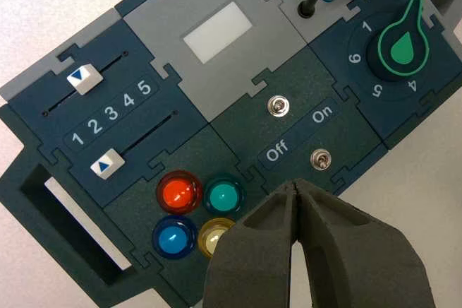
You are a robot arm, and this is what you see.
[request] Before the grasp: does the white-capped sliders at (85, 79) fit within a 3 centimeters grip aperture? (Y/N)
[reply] Y
